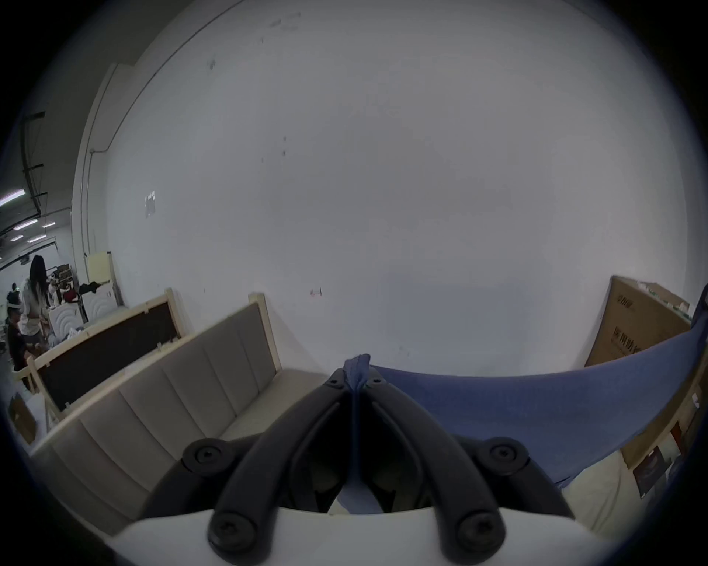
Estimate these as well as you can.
[INFO] more remote of point 262,368 and point 192,401: point 262,368
[INFO] depth to point 416,346: 0.717m
[INFO] depth of point 460,227: 0.564m
[INFO] distance camera to point 484,325: 0.624m
[INFO] camera-to-point 204,192 distance: 0.788m
